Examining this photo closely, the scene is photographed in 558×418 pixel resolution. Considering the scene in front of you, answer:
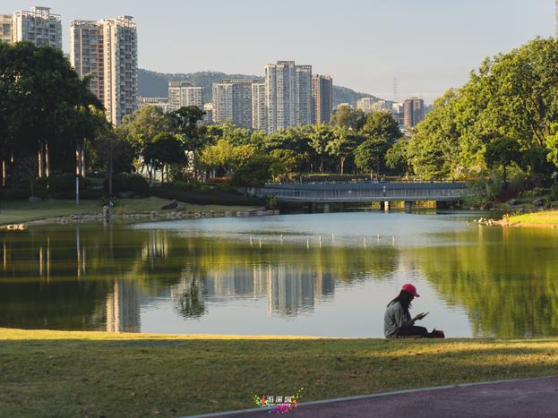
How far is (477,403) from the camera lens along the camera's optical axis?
11777 millimetres

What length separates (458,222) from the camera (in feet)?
252

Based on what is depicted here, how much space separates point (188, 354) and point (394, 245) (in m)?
38.0

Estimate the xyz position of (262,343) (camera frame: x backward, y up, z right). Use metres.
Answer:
(-17.91, -2.68, -0.32)

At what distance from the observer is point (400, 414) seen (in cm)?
1130

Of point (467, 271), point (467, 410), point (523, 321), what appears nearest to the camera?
point (467, 410)

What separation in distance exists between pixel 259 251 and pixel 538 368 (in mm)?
35637

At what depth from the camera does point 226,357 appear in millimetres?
15374

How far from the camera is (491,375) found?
44.6 feet

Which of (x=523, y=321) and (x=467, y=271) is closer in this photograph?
(x=523, y=321)

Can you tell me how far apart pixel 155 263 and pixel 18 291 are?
11.0 metres

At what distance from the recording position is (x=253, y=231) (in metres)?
67.6

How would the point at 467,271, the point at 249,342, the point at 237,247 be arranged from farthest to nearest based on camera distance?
the point at 237,247 > the point at 467,271 > the point at 249,342

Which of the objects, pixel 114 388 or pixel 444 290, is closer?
pixel 114 388

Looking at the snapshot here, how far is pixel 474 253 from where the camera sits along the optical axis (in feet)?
152

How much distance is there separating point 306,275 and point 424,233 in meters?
27.0

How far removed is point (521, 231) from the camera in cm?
6328

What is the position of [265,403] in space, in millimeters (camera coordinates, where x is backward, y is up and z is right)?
(-11953, -2588, -179)

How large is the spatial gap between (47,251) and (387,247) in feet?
62.7

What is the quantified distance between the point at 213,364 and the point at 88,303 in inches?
621

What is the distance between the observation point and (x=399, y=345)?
16.6 meters

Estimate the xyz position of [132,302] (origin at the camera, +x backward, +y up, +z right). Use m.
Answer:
(-29.88, -3.13, -4.89)

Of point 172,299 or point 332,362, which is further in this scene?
point 172,299
